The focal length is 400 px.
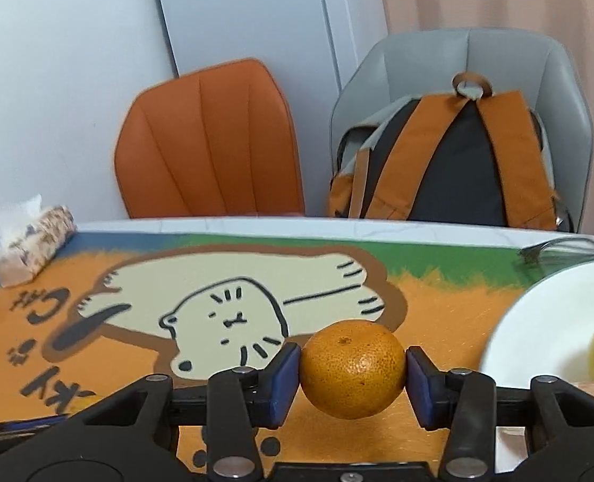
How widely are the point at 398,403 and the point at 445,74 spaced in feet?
2.029

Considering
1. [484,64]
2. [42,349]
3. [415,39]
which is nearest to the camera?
[42,349]

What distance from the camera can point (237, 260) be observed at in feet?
1.237

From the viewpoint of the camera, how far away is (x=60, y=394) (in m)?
0.268

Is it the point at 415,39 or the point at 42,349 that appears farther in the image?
the point at 415,39

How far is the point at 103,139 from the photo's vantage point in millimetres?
900

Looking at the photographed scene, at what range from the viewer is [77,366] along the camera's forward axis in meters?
0.294

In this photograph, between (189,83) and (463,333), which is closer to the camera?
(463,333)

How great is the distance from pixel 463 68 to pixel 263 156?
0.498 meters

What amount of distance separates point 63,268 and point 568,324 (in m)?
0.555

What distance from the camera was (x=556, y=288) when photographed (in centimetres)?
18.9

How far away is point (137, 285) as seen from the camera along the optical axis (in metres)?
0.383

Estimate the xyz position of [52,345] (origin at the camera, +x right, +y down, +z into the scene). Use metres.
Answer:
(-0.246, 0.098, 0.329)

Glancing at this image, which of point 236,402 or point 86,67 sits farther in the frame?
point 86,67

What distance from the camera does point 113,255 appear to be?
46.3 centimetres

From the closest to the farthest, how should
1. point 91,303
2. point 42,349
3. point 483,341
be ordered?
point 483,341
point 42,349
point 91,303

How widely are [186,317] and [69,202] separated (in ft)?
2.279

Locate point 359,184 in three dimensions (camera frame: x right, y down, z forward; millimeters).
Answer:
(94, -86, 591)

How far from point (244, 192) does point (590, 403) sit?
96.3 centimetres

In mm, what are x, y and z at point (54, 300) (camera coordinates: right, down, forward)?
(-294, 66, 407)

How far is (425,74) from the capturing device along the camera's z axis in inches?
25.44

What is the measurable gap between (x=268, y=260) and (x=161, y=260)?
0.132m

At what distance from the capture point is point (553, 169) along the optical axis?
1.594 ft
